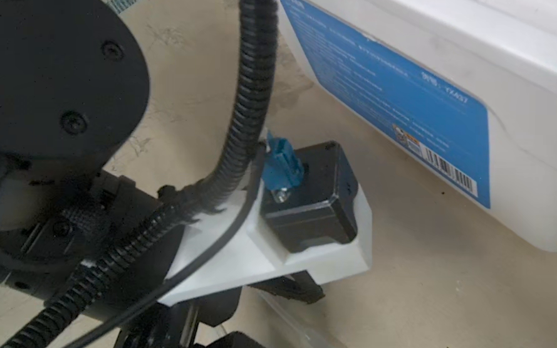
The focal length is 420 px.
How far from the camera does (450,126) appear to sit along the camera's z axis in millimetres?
217

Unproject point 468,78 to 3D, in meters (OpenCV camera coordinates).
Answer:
(0.082, -0.038, 0.168)

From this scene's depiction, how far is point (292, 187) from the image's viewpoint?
0.517ft

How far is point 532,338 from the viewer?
0.729ft

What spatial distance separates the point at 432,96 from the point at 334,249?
10.3cm

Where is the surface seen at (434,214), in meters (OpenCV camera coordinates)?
(0.111, 0.027, 0.283)

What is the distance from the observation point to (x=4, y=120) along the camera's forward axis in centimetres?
11.8

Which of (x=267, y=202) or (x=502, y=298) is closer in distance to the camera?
(x=267, y=202)

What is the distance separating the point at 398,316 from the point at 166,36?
1.392ft

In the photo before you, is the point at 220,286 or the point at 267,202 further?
the point at 220,286

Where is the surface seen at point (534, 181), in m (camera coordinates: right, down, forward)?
(0.123, 0.003, 0.185)

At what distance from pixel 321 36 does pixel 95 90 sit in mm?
182

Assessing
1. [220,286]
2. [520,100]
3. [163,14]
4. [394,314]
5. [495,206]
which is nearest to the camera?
[520,100]

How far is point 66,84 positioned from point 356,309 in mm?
209

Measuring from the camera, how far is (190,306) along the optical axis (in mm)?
194

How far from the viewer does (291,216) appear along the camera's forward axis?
15.3 cm

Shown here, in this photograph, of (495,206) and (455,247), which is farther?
(455,247)

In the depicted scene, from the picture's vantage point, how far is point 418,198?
295mm

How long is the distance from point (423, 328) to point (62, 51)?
0.225 metres

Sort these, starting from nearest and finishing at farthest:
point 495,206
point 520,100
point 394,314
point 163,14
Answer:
point 520,100 < point 495,206 < point 394,314 < point 163,14

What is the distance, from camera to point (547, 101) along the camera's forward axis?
13.9 centimetres

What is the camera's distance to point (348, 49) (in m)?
0.260
